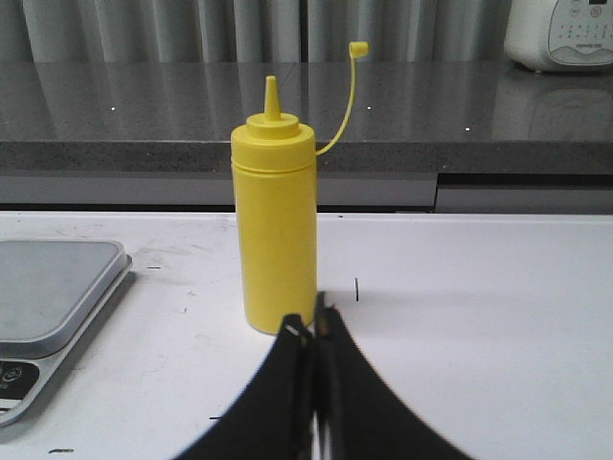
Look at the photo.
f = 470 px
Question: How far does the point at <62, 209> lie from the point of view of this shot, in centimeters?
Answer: 62.8 cm

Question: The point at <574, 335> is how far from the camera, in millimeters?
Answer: 387 mm

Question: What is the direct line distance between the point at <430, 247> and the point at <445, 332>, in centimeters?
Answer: 14.0 cm

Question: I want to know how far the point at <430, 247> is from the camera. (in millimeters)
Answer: 519 mm

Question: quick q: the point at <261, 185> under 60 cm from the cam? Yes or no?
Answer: yes

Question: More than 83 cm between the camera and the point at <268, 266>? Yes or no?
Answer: no

